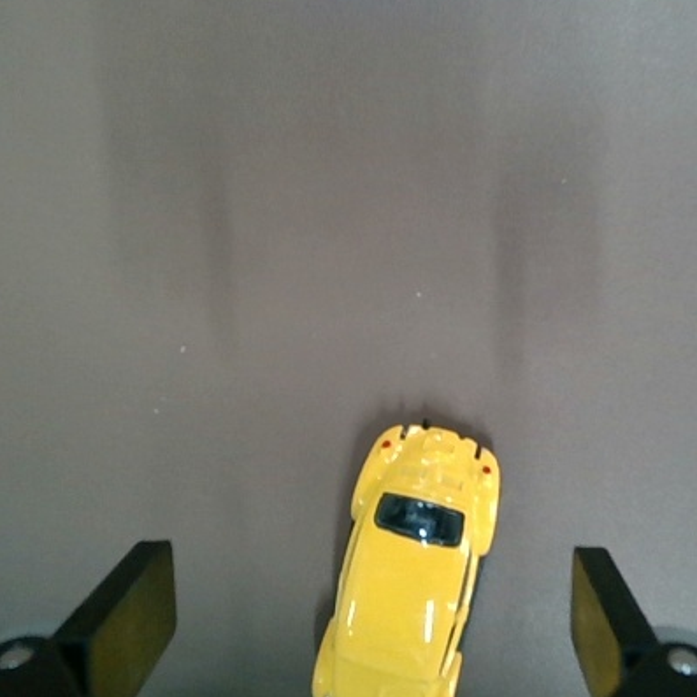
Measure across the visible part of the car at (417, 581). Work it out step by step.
Physical size ≈ 4.2 cm
Opposite edges: (342, 565), (472, 594)
Size in the image = sqrt((472 - 342)^2 + (594 - 565)^2) = 133 px
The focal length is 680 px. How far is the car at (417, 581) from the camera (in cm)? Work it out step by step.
Depth = focal length * physical size / size in the image = 680 * 4.2 / 133 = 21.5 cm
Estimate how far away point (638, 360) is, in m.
0.219
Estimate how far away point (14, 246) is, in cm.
23.9
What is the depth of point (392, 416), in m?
0.232
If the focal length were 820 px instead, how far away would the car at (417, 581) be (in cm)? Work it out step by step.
Depth = focal length * physical size / size in the image = 820 * 4.2 / 133 = 25.9 cm
